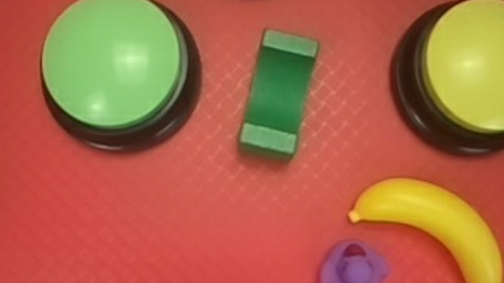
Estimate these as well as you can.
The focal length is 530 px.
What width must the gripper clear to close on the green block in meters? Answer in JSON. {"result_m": 0.029}
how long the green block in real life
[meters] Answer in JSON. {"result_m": 0.062}
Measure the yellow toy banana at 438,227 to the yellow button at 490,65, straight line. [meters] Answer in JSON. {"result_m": 0.086}
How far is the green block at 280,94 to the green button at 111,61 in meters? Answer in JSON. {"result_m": 0.089}
